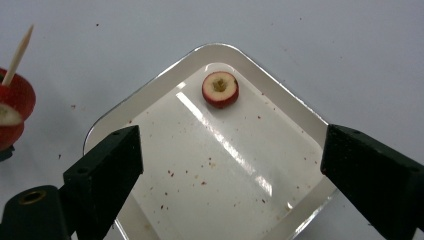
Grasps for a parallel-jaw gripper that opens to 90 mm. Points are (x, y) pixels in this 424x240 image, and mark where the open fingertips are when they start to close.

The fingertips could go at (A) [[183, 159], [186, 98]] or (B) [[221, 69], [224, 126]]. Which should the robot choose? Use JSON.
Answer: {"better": "B", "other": "misses"}

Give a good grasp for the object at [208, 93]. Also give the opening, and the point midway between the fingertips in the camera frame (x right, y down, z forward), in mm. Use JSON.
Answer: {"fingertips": [[191, 100], [251, 91]], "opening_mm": 51, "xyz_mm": [8, -20, 181]}

